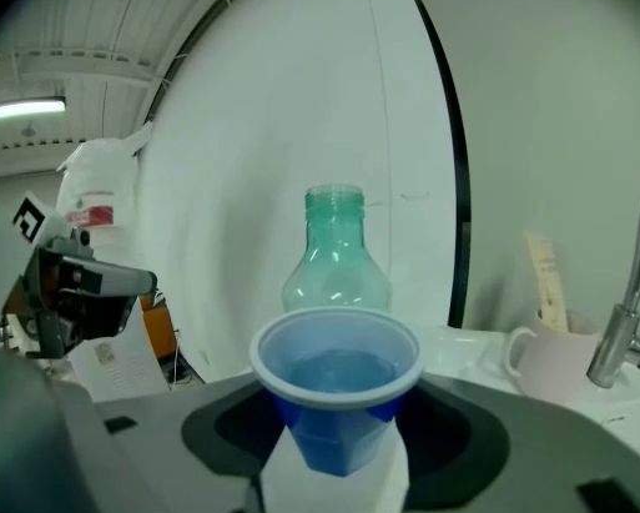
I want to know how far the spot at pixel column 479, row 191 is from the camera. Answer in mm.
258
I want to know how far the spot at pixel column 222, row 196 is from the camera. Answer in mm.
555
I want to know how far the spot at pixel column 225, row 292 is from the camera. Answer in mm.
600
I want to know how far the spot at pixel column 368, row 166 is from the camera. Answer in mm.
288
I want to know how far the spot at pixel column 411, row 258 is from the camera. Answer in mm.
261
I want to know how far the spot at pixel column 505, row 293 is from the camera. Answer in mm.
235
